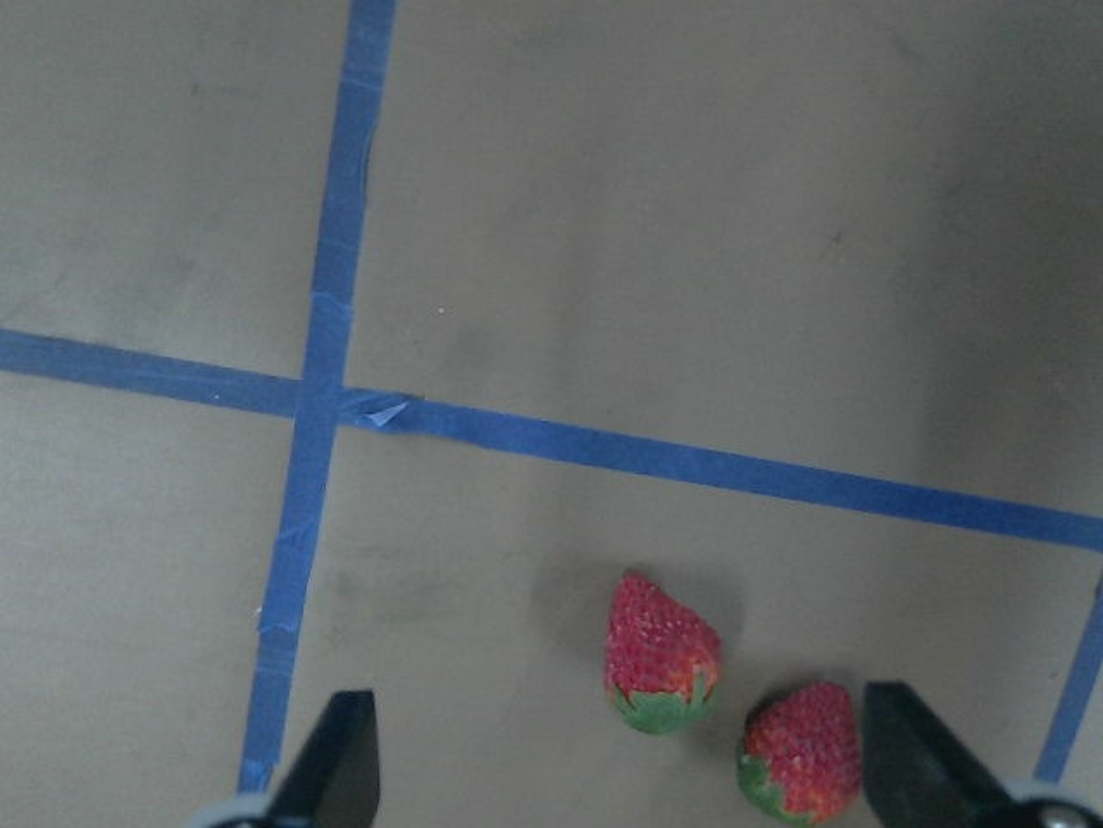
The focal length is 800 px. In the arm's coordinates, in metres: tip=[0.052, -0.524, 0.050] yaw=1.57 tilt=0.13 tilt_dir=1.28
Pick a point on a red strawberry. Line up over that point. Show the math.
Red strawberry: at (660, 647)
Spot straight below the gripper: (573, 600)
Error right in the picture ≈ 0.018 m
Error up in the picture ≈ -0.004 m
Picture right, in the arm's axes = (cos(yaw), sin(yaw)) = (cos(1.57), sin(1.57)) = (0.001, 1.000)
Picture up, in the arm's axes = (-sin(yaw), cos(yaw)) = (-1.000, 0.001)
Move = error right * picture right + error up * picture up = 0.018 * (0.001, 1.000) + (-0.004) * (-1.000, 0.001) = (0.004, 0.018) m
Target = tip + move = (0.052, -0.524) + (0.004, 0.018) = (0.056, -0.506) m
Length of the move = sqrt(0.004^2 + 0.018^2) = 0.018 m
Lined up to begin with (within 0.02 m)? 0.018 < 0.02, so yes
